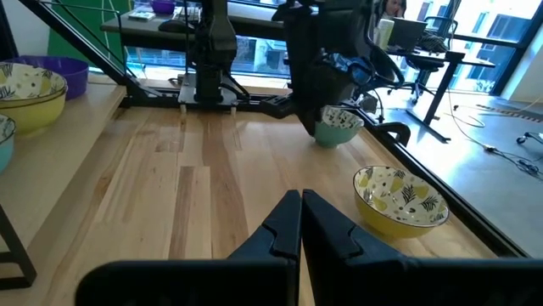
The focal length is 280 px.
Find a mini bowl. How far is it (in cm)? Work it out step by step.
Position in the image: (6, 121)
Edges: (8, 116), (8, 163)
Apparent size = 163 − 116 = 47 px
Physical size ≈ 4.7 cm
Distance from the camera = focal length × physical size / apparent size = 280 × 4.7 / 47 = 28.0 cm
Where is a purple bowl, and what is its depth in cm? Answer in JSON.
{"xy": [70, 67], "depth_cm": 48.0}
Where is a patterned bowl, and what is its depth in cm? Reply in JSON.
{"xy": [402, 206], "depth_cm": 39.4}
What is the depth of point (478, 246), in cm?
36.8
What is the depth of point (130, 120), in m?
0.52
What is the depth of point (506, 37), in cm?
389.8
